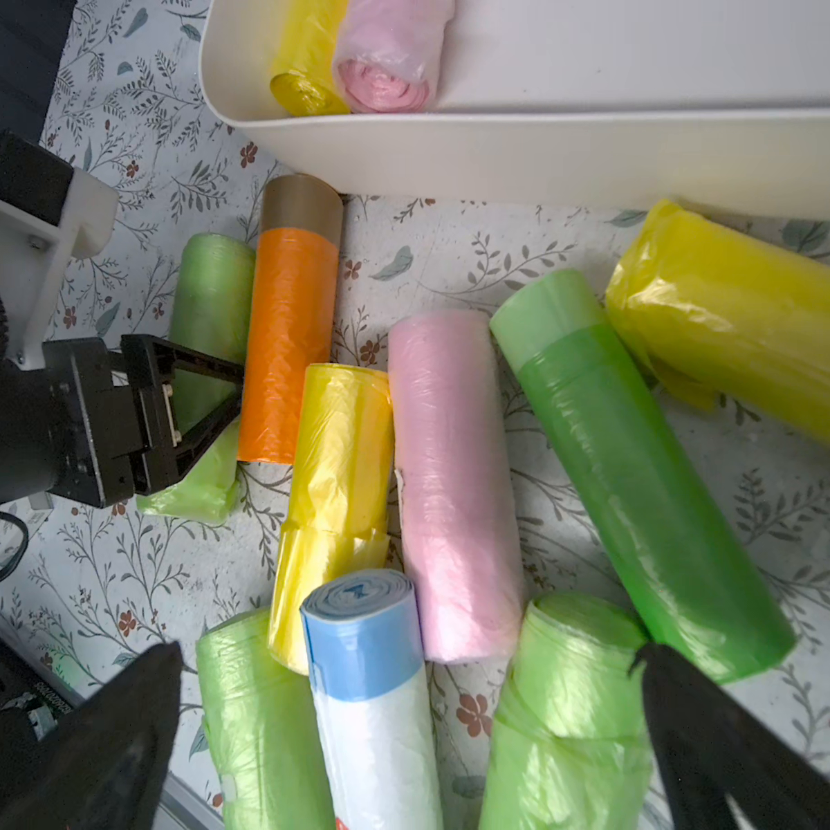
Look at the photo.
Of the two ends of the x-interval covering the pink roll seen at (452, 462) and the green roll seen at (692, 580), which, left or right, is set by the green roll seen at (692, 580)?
right
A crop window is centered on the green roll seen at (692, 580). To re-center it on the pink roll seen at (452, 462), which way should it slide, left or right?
left
